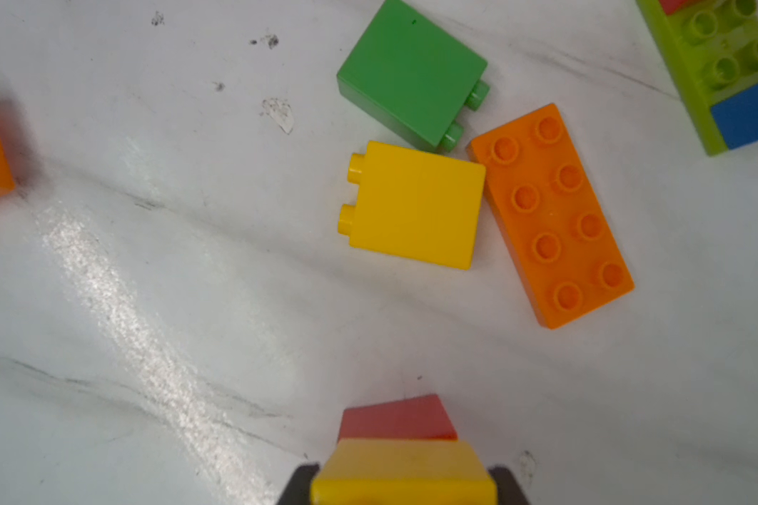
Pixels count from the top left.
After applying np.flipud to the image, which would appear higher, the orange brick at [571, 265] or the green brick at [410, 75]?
the orange brick
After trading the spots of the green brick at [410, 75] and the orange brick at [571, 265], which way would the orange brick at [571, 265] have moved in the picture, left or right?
left
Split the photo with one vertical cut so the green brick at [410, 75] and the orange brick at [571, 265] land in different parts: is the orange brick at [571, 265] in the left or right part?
right
